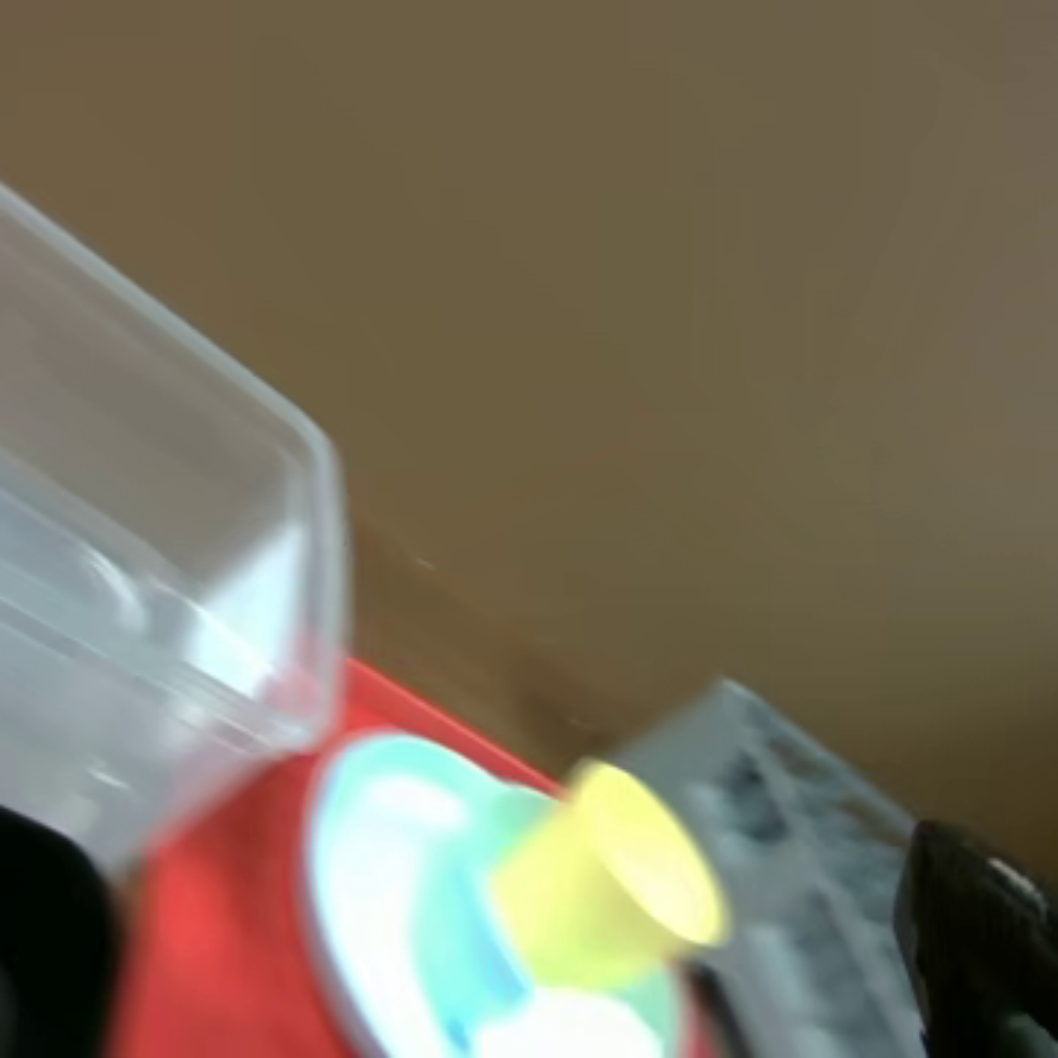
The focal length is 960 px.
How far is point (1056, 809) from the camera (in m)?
0.884
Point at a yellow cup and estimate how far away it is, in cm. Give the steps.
Position in the image: (601, 886)
Edges: (559, 803), (645, 974)
Apparent size = sqrt((645 - 559)^2 + (974 - 803)^2) = 191 px
Real size: about 6.4 cm
Distance from the camera = focal length * real size / apparent size = 960 * 6.4 / 191 = 32.2 cm
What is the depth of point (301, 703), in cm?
25.9
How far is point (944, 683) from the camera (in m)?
0.784
